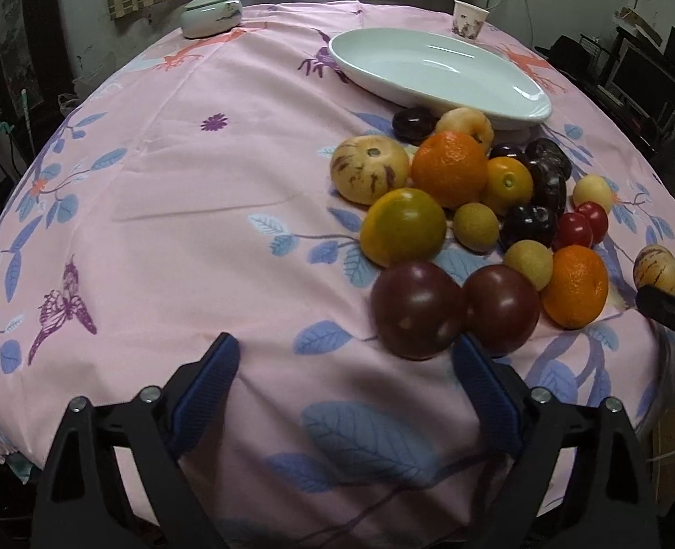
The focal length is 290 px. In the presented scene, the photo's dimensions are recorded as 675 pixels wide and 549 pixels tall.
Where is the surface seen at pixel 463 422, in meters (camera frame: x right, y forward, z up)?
(0.045, 0.088, -0.054)

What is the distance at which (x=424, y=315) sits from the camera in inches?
3.92

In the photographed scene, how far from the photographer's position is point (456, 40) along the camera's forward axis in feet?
0.949

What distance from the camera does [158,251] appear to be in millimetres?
146

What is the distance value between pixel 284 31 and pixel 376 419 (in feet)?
1.778

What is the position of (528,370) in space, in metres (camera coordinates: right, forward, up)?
(0.077, 0.095, -0.040)

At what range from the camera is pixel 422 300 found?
100 mm

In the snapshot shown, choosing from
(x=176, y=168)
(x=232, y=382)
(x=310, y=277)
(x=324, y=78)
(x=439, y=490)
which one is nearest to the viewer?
(x=439, y=490)

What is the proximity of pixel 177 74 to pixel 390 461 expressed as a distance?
44.7 cm

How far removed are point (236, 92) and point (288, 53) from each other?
0.107 meters

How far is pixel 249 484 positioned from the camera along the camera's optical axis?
0.084 metres

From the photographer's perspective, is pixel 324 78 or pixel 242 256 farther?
pixel 324 78

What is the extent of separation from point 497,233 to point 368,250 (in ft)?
0.245

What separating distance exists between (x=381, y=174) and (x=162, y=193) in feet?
0.480

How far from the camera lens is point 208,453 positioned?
8.9 centimetres

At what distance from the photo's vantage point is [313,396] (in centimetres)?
10.2

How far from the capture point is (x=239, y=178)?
0.174m

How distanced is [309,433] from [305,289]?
2.60 inches

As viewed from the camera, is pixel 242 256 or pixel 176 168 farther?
pixel 176 168

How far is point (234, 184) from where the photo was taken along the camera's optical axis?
17.2 cm

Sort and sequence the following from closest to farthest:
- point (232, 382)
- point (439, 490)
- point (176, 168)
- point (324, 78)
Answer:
point (439, 490), point (232, 382), point (176, 168), point (324, 78)

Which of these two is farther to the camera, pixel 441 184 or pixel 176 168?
pixel 176 168

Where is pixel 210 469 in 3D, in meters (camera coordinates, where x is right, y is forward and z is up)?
(-0.049, 0.085, -0.076)
